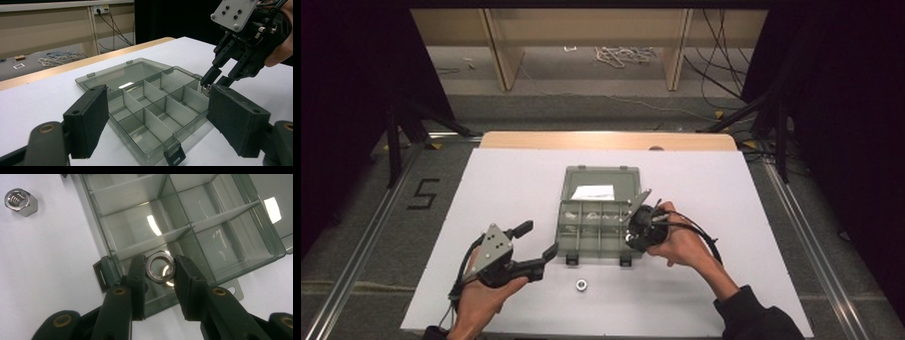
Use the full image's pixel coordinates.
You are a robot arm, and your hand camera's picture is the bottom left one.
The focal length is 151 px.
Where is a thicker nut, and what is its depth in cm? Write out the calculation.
Position in the image: (21, 201)
Opposite edges: (16, 211), (27, 192)
Size in the image = √((27 − 16)² + (211 − 192)²) = 22 px
Actual size ≈ 2.0 cm
Depth = focal length × actual size / size in the image = 151 × 2.0 / 22 = 13.7 cm
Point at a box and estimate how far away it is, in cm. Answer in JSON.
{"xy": [152, 239], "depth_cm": 10.9}
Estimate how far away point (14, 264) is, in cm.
13.7
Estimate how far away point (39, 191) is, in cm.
14.9
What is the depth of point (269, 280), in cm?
15.8
